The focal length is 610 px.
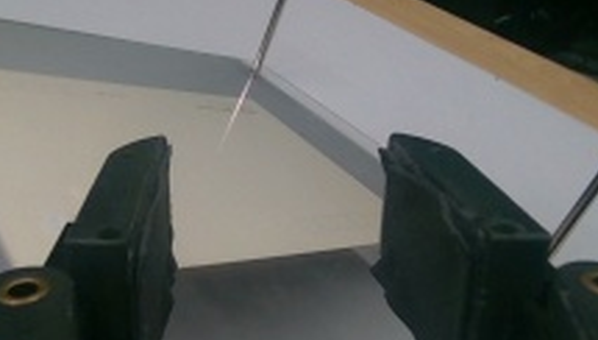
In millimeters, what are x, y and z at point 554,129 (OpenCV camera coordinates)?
(161, -26, 406)

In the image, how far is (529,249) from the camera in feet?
0.239

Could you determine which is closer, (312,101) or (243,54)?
(312,101)

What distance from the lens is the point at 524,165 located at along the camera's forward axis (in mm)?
371

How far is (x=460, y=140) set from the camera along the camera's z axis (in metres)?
0.383

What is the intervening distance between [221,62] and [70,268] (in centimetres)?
36.3

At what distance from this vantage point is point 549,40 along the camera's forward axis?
6.526ft

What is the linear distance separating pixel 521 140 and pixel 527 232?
1.103 feet

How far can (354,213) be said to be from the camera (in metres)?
0.317

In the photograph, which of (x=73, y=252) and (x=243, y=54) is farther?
(x=243, y=54)

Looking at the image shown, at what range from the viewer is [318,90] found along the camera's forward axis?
410 mm

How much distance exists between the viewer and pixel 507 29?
6.033 feet

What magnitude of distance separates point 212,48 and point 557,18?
70.59 inches

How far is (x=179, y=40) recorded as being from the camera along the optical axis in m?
0.445

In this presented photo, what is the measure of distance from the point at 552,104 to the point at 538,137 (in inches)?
3.35

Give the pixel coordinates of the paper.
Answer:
(95, 115)

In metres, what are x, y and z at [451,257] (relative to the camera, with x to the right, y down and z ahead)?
(0.019, 0.011, 0.078)

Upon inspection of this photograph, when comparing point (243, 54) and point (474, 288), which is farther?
point (243, 54)
